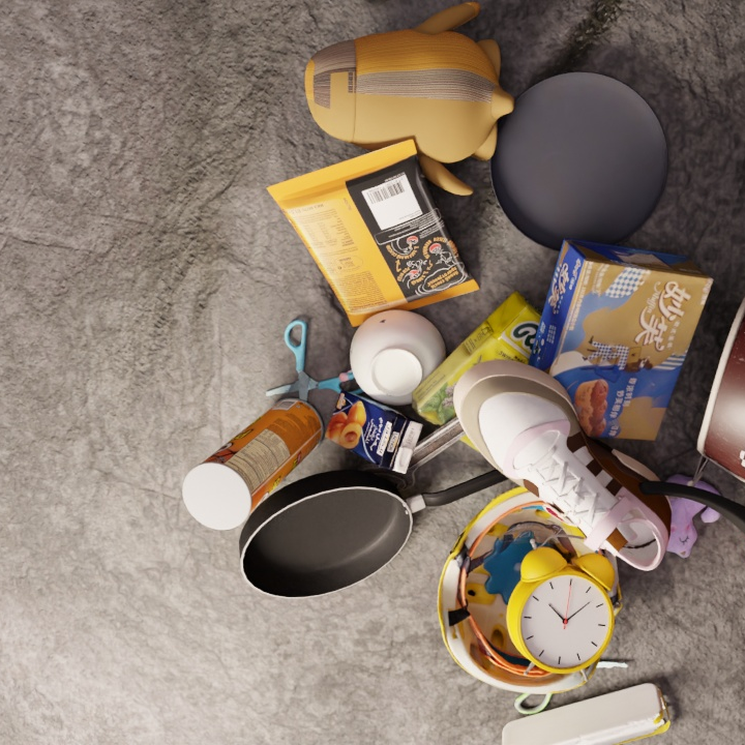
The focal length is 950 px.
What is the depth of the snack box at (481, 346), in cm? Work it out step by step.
Edge pixels: (425, 420), (537, 310)
Actual size across the line of sight ~ 18.0 cm
Apparent size = sqrt((537 - 425)**2 + (420 - 310)**2) = 157 px
Distance = focal length * actual size / apparent size = 950 * 18.0 / 157 = 108.9 cm
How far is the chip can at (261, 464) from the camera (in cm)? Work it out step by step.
Edge pixels: (191, 515), (319, 414)
Actual size across the line of sight ~ 18.3 cm
Apparent size = sqrt((319 - 191)**2 + (515 - 414)**2) = 163 px
Distance = focal length * actual size / apparent size = 950 * 18.3 / 163 = 106.7 cm
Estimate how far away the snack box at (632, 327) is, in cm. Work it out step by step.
Edge pixels: (645, 250), (588, 435)
Actual size across the line of sight ~ 21.1 cm
Apparent size = sqrt((645 - 588)**2 + (435 - 250)**2) = 194 px
Distance = focal length * actual size / apparent size = 950 * 21.1 / 194 = 103.3 cm
